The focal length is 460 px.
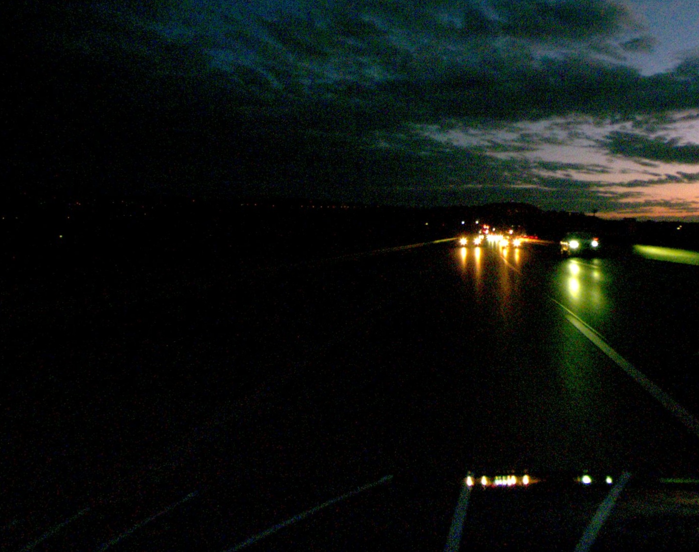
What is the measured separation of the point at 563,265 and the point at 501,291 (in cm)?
1002

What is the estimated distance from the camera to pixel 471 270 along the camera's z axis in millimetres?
20594

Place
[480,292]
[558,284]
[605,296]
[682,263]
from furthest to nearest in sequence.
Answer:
1. [682,263]
2. [558,284]
3. [480,292]
4. [605,296]

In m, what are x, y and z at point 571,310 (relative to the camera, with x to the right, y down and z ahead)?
(4.66, 0.78, 9.08)

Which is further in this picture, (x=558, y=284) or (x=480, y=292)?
(x=558, y=284)

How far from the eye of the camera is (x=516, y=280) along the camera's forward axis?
1550 cm

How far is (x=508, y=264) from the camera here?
2270 cm

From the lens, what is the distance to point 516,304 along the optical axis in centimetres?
1024

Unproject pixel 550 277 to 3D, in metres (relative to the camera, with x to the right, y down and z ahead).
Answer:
(7.34, 0.12, 15.86)

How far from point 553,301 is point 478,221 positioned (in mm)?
53501

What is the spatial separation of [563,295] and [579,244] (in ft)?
71.6

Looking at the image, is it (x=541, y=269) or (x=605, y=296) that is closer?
(x=605, y=296)

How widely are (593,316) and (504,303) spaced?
102 inches

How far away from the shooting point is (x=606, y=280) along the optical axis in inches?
547

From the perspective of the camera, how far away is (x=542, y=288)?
500 inches

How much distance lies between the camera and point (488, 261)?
26.3 m

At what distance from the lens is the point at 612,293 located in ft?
36.0

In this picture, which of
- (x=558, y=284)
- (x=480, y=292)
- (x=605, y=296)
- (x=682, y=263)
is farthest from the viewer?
(x=682, y=263)

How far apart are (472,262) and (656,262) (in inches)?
391

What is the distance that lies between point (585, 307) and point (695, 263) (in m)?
12.8

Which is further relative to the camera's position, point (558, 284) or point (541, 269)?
point (541, 269)

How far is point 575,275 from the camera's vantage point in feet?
52.2

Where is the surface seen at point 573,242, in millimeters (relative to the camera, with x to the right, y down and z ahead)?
(15768, -2223, 30187)
